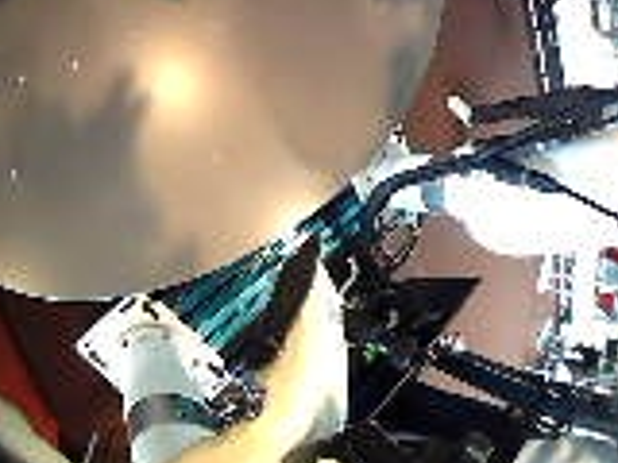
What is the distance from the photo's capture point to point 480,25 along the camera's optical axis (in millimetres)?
1483

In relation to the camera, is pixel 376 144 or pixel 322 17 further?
pixel 376 144

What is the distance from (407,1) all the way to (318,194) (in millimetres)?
323

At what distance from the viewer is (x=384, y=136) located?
387mm

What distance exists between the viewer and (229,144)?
0.996ft

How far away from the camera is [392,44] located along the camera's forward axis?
1.159 feet

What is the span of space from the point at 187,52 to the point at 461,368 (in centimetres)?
83.8

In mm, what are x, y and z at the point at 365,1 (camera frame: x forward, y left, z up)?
(317, -50, 303)

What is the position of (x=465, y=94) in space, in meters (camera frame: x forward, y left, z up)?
(1.557, -0.960, 0.886)

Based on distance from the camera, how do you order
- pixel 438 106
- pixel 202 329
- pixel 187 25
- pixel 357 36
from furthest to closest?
pixel 438 106, pixel 202 329, pixel 357 36, pixel 187 25

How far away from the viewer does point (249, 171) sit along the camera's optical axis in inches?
12.61

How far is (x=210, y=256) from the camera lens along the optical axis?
1.061 feet

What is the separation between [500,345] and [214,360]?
3.102m

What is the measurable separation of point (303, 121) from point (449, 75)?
5.263 feet

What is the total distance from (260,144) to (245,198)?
0.193 feet

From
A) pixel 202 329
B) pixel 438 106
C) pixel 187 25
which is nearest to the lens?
pixel 187 25

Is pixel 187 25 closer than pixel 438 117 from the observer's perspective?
Yes

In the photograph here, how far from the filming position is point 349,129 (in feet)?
1.182

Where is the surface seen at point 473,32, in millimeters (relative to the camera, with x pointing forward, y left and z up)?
(1463, -1013, 1355)

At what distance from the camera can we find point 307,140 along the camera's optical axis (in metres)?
0.340

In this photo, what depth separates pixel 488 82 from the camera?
5.416 feet

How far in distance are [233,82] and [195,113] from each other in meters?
0.050

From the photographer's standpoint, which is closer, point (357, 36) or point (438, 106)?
point (357, 36)
